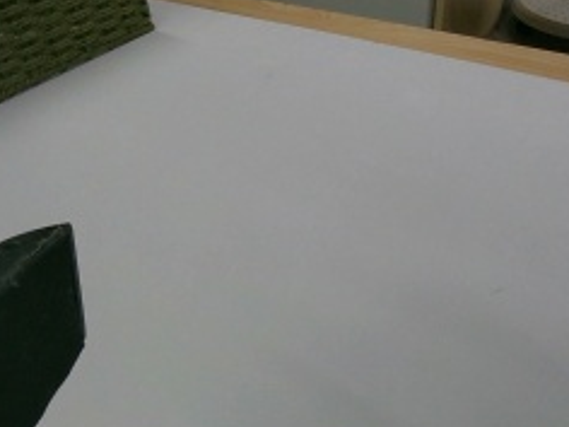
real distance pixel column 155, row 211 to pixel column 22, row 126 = 16.8 cm
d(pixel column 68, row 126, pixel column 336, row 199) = 21.9 cm
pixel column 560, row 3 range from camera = 172.1 cm
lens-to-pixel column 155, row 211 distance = 30.4 cm
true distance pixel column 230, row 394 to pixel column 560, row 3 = 193.9 cm
